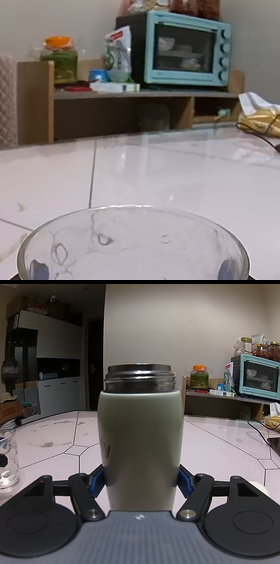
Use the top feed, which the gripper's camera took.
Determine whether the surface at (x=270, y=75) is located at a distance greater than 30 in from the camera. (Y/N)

Y

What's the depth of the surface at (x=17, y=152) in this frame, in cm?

58.4 cm

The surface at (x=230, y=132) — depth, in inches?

34.5 in

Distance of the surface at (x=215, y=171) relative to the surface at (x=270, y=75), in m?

1.003 m

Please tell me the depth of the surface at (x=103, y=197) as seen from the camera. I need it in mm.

415 mm

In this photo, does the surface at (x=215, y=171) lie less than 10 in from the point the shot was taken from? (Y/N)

N

